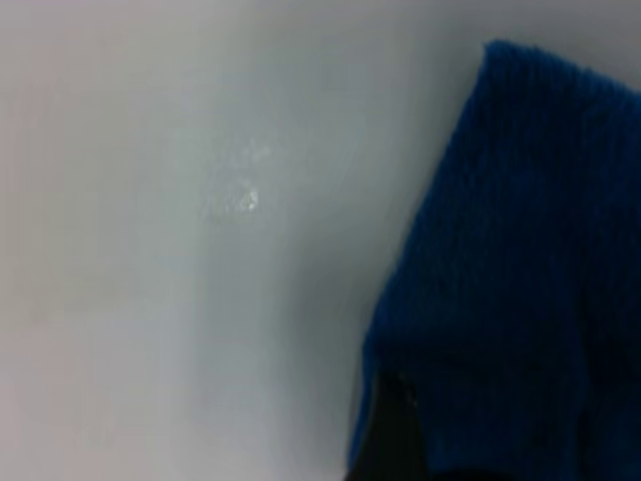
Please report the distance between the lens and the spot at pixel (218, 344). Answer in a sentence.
The spot at pixel (218, 344) lies at roughly 143 mm from the camera.
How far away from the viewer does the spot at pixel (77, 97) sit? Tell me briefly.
The depth of the spot at pixel (77, 97) is 130 mm.
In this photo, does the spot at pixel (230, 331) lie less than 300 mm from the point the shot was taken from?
yes
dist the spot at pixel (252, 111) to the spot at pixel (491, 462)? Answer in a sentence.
The actual distance between the spot at pixel (252, 111) and the spot at pixel (491, 462) is close to 95 mm.
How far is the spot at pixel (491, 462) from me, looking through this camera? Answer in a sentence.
Relative to the camera, the spot at pixel (491, 462) sits at a depth of 139 mm.
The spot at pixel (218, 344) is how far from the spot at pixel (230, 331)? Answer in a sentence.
The actual distance between the spot at pixel (230, 331) and the spot at pixel (218, 344) is close to 4 mm.
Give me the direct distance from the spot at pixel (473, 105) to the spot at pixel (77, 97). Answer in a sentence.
Between the spot at pixel (473, 105) and the spot at pixel (77, 97), the distance is 84 mm.
